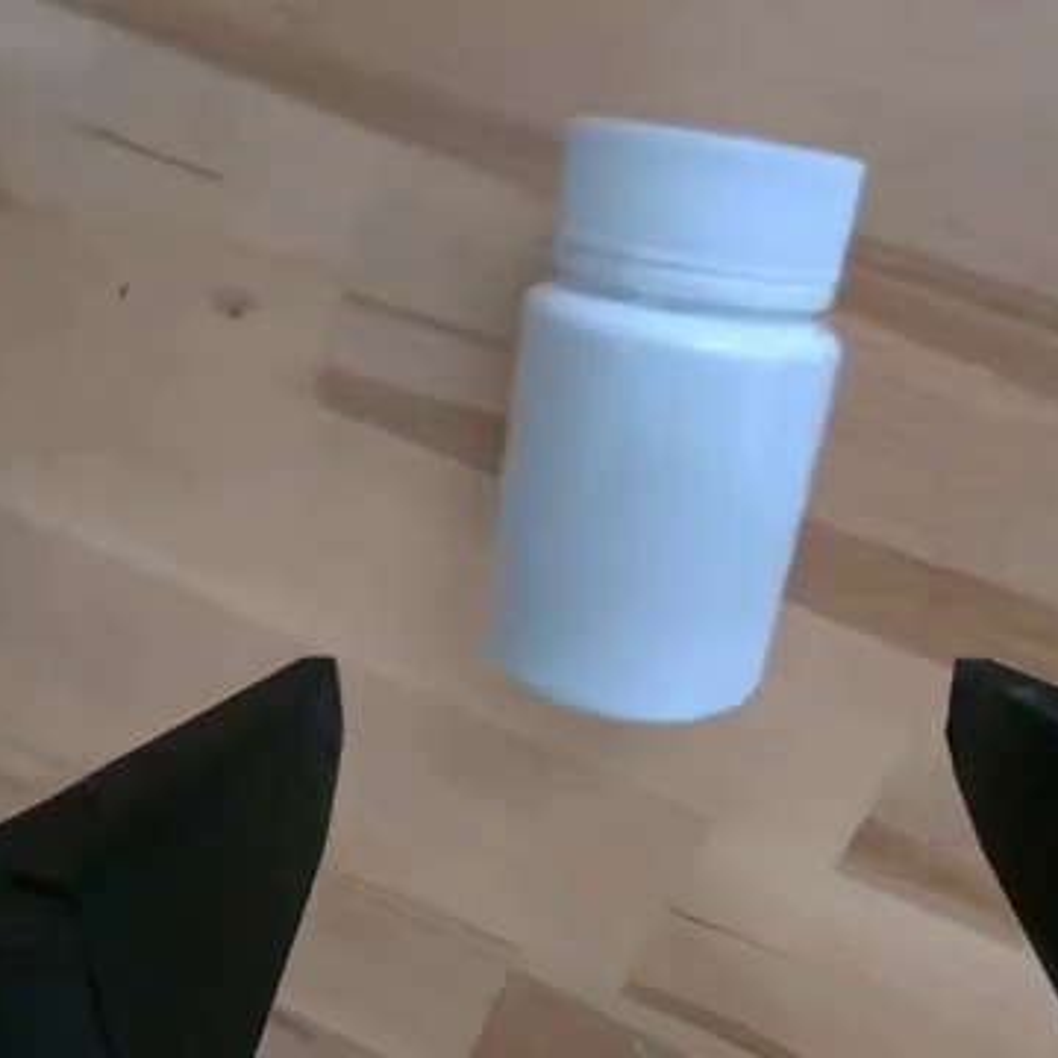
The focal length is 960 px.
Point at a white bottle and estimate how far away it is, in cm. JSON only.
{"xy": [680, 351], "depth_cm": 10.4}
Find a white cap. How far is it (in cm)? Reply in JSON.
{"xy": [706, 216], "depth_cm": 10.0}
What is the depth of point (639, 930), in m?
0.179
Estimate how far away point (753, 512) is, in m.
0.113
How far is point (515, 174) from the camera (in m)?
0.138
